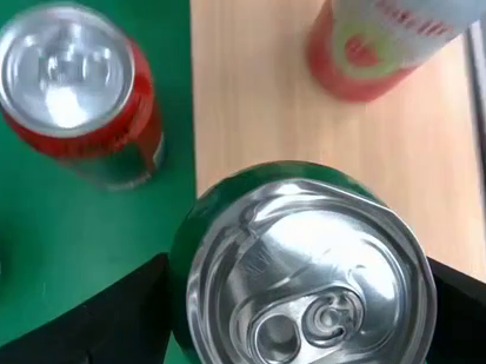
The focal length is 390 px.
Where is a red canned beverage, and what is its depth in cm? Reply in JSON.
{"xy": [70, 68], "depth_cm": 15.2}
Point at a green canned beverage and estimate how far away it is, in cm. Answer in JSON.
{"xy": [303, 282], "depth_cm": 7.7}
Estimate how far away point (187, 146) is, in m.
0.28
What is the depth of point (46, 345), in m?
0.06
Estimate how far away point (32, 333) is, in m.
0.06
